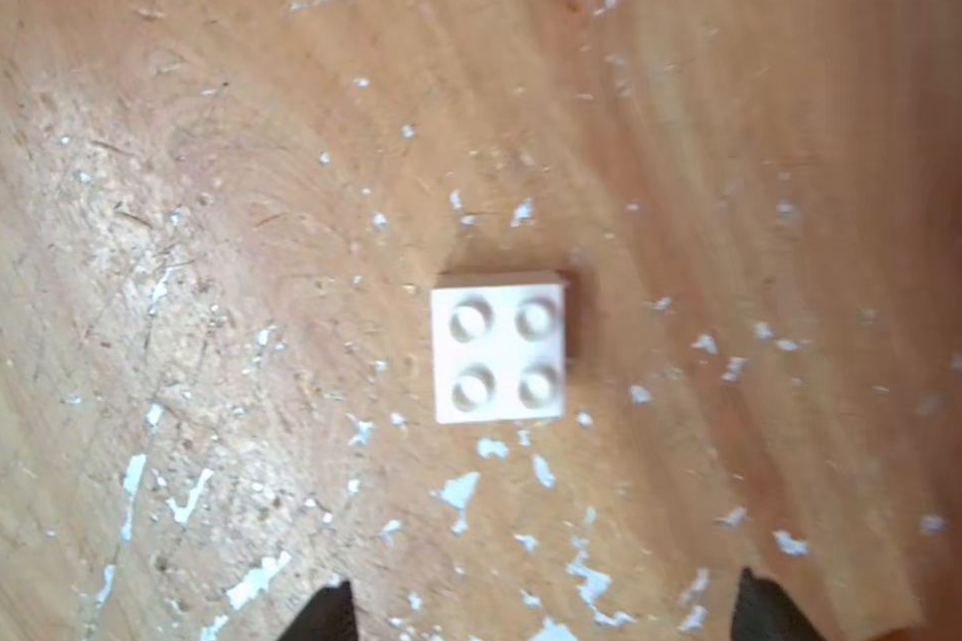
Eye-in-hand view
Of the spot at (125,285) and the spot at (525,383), the spot at (525,383) is higher.
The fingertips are 0.09m off the tabletop.
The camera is 0.18m above the tabletop.
